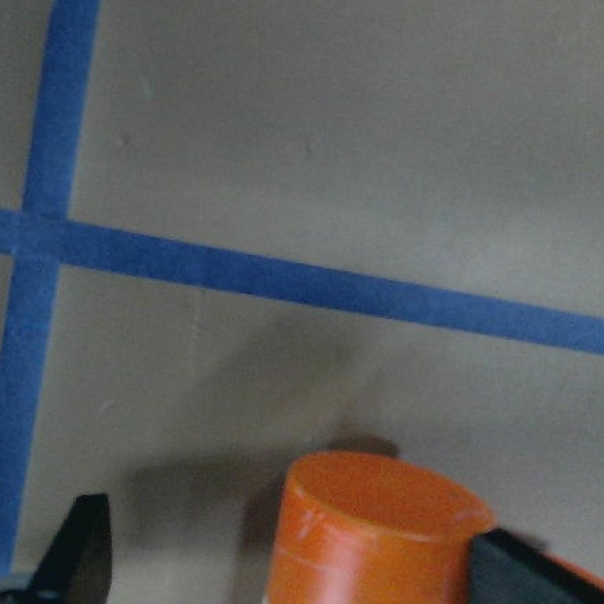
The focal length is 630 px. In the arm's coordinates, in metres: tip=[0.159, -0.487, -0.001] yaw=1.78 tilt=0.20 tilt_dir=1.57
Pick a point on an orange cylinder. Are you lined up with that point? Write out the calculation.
Orange cylinder: pixel (376, 529)
Spot straight below the gripper: (295, 505)
Gap right in the image ~ 0.007 m
Gap up in the image ~ 0.013 m (measured parallel to the ground, though from here the point appears below the landing spot)
Image right, in the arm's axes = (cos(yaw), sin(yaw)) = (cos(1.78), sin(1.78)) = (-0.208, 0.978)
Image up, in the arm's axes = (-sin(yaw), cos(yaw)) = (-0.978, -0.208)
Move = gap right * image right + gap up * image up = 0.007 * (-0.208, 0.978) + 0.013 * (-0.978, -0.208) = (-0.014, 0.004) m
Target = tip + move = (0.159, -0.487) + (-0.014, 0.004) = (0.145, -0.483) m
Distance to move = sqrt((-0.014)**2 + 0.004**2) = 0.015 m
Lined up (within 0.02 m)? 0.015 < 0.02, so yes
